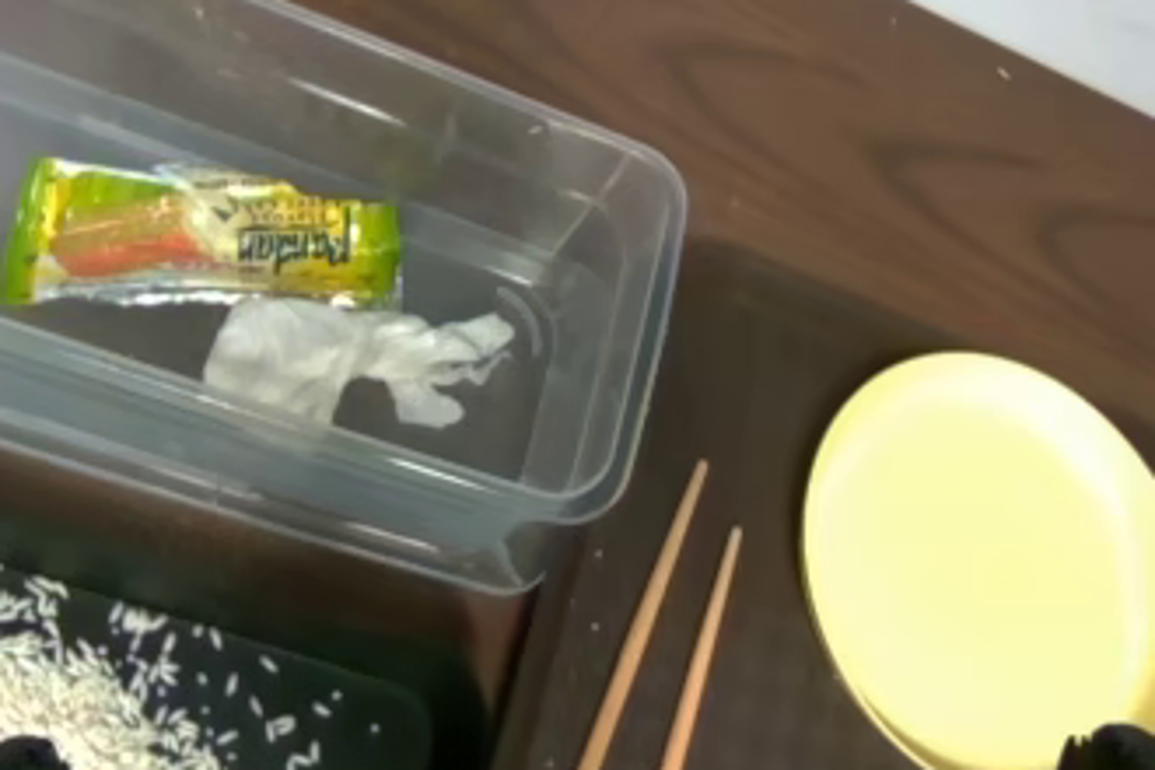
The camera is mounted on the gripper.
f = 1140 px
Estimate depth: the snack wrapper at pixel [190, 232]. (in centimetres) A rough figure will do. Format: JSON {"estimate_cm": 41}
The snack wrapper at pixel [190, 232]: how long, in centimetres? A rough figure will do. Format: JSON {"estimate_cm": 13}
